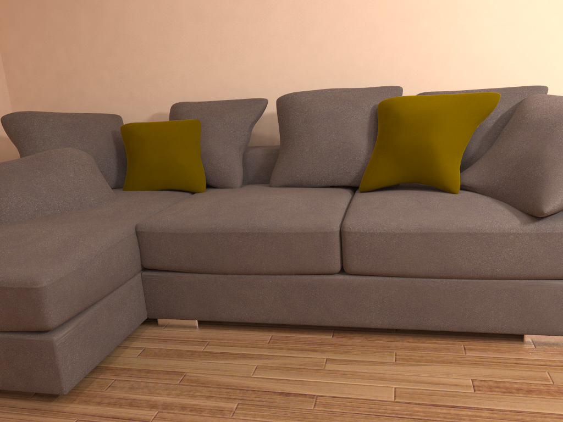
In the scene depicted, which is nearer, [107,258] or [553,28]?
[107,258]

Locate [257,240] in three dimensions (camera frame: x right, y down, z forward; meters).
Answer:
(-0.11, 0.13, 2.21)

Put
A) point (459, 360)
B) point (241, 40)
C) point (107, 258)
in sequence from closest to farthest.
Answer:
point (459, 360), point (107, 258), point (241, 40)

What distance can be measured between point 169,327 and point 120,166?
1304 millimetres

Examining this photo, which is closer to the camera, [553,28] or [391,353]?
[391,353]

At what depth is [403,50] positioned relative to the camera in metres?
3.22

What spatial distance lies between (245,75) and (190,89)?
44cm

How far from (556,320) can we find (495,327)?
0.24m

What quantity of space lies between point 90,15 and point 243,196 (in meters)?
2.12

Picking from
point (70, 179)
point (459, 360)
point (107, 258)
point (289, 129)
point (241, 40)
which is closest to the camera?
point (459, 360)

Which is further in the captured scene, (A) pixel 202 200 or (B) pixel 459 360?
(A) pixel 202 200

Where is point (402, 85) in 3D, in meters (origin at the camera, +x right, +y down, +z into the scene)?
(0.82, -0.84, 3.28)

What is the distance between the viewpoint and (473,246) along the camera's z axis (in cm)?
200

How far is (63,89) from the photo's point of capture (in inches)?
152

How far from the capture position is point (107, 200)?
2703 millimetres

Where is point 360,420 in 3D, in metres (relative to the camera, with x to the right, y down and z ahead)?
(0.27, 0.73, 1.69)

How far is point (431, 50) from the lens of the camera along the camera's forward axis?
3.18 m

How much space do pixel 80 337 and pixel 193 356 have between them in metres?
0.49

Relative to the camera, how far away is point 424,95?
103 inches

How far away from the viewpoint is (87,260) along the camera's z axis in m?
2.00

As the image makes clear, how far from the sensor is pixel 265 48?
11.2ft

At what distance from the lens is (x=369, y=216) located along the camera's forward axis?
7.13ft

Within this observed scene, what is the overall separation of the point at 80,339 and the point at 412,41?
2637 mm
